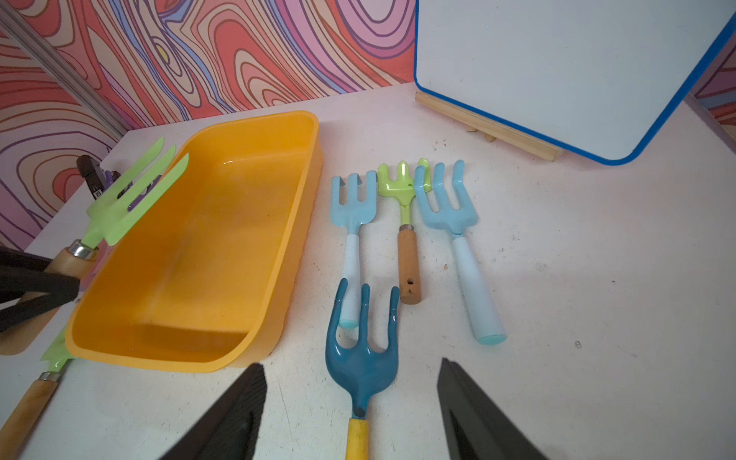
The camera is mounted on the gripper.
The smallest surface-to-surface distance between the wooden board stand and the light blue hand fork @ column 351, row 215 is 129 mm.
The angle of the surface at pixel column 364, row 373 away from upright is 70°.
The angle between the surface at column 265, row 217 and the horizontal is 1°.
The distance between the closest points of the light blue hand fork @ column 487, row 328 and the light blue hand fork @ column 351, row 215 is 52 mm.
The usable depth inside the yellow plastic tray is 69 mm.
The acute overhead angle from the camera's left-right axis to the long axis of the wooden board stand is 47°.
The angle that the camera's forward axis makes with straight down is 36°.
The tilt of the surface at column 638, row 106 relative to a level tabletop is 82°.
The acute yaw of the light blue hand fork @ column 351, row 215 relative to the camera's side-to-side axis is 83°.
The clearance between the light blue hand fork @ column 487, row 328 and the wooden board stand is 38 mm.
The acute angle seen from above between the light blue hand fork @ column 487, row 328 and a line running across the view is 88°.
